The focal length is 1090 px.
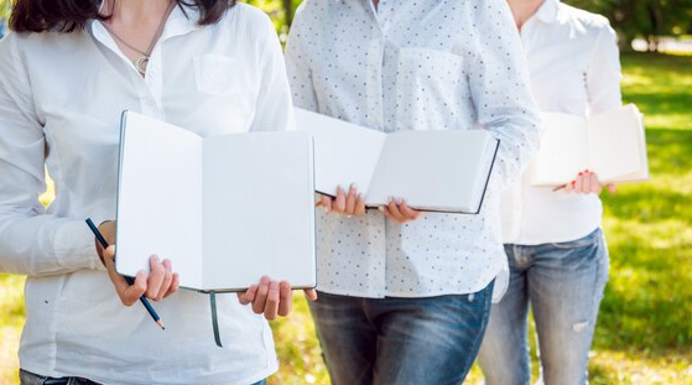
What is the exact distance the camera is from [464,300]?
9.30 ft

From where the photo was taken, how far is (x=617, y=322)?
245 inches

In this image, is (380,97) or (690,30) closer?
(380,97)

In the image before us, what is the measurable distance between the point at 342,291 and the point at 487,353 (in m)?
0.89

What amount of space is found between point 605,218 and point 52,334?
760cm

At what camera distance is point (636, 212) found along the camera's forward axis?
9.29 meters

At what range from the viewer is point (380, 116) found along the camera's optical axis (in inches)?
113

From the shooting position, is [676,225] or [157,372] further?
[676,225]

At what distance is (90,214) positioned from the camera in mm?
2043

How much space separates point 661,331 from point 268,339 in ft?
14.1

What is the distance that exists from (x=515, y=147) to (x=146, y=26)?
43.1 inches

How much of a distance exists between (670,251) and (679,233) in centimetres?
71

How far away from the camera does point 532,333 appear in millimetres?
6113

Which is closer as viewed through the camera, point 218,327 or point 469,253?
point 218,327

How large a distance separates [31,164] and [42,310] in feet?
0.92

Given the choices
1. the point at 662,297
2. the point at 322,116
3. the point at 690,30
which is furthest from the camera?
the point at 690,30

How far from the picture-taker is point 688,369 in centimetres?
534

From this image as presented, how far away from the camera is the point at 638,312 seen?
6.37 m

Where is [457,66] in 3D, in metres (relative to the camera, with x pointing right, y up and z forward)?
(0.29, 0.33, 2.82)

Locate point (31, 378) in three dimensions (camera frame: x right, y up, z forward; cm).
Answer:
(-60, -35, 205)

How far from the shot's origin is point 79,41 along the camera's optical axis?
2.11m

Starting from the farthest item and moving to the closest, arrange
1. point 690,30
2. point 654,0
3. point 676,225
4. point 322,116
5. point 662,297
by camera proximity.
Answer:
point 690,30, point 654,0, point 676,225, point 662,297, point 322,116

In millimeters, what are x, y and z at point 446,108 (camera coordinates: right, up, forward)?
(262, 220, 2845)
